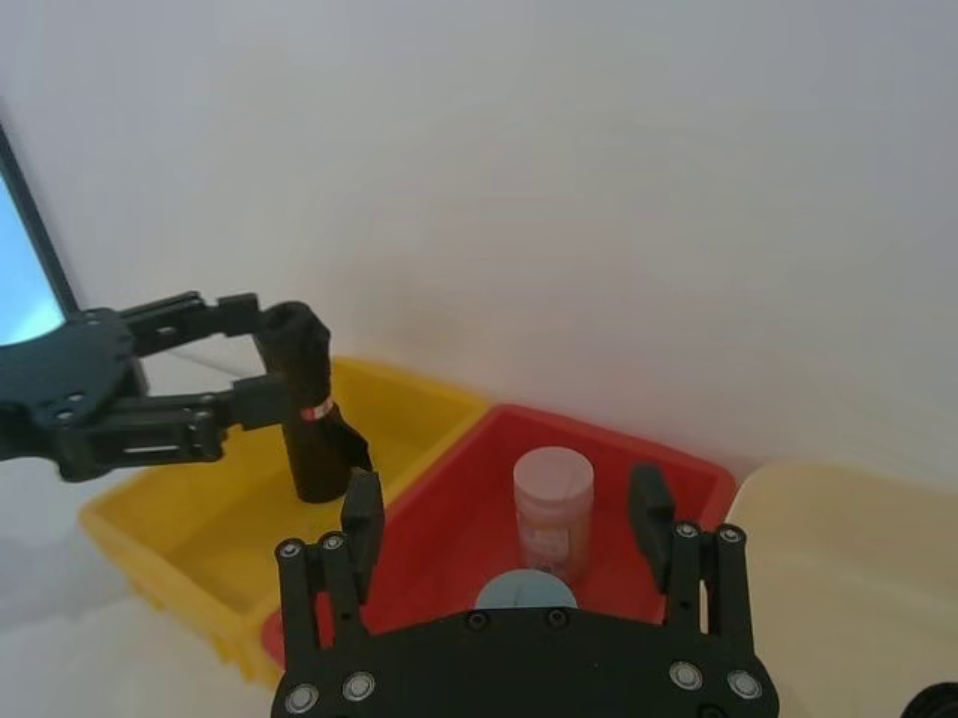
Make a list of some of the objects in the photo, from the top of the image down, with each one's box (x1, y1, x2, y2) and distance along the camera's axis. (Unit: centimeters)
- monitor: [0, 126, 78, 346], 80.7 cm
- yellow plastic bin: [81, 359, 488, 685], 44.6 cm
- red plastic bin: [364, 405, 735, 633], 42.4 cm
- pink plastic jar: [513, 447, 594, 582], 35.6 cm
- beige plastic bin: [730, 464, 958, 718], 37.5 cm
- light blue round lid: [475, 568, 578, 609], 28.9 cm

